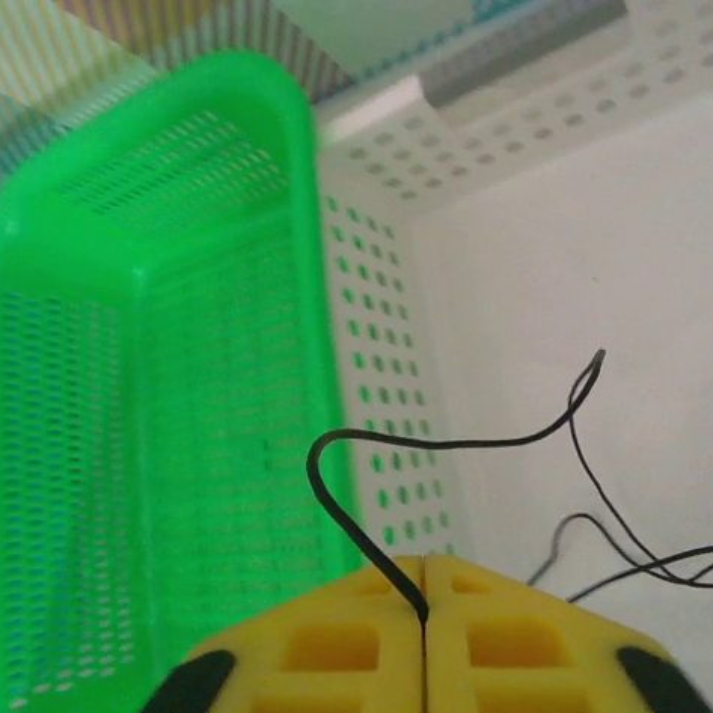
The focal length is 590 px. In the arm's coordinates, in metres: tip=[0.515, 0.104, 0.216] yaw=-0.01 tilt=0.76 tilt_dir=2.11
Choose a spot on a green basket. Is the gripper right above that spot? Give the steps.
Green basket: pixel (151, 373)
Spot straight below the gripper: (617, 505)
Gap right in the image ≈ -0.307 m
Gap up in the image ≈ 0.085 m
Image right, in the arm's axes = (cos(yaw), sin(yaw)) = (cos(-0.01), sin(-0.01)) = (1.000, -0.010)
Image up, in the arm's axes = (-sin(yaw), cos(yaw)) = (0.010, 1.000)
Move = gap right × image right + gap up × image up = -0.307 × (1.000, -0.010) + 0.085 × (0.010, 1.000) = (-0.306, 0.088) m
New position = tip + move = (0.515, 0.104) + (-0.306, 0.088) = (0.209, 0.192) m
Length of the move = √((-0.306)² + 0.088²) = 0.318 m
Lined up (within 0.02 m)? 0.318 ≥ 0.02, so no
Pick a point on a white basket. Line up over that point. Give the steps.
White basket: pixel (673, 196)
Spot straight below the gripper: (617, 505)
Gap right in the image ≈ 0.035 m
Gap up in the image ≈ 0.136 m
Image right, in the arm's axes = (cos(yaw), sin(yaw)) = (cos(-0.01), sin(-0.01)) = (1.000, -0.010)
Image up, in the arm's axes = (-sin(yaw), cos(yaw)) = (0.010, 1.000)
Move = gap right × image right + gap up × image up = 0.035 × (1.000, -0.010) + 0.136 × (0.010, 1.000) = (0.036, 0.136) m
New position = tip + move = (0.515, 0.104) + (0.036, 0.136) = (0.551, 0.240) m
Length of the move = √(0.036² + 0.136²) = 0.141 m
Lined up already (within 0.02 m)? 0.141 ≥ 0.02, so no
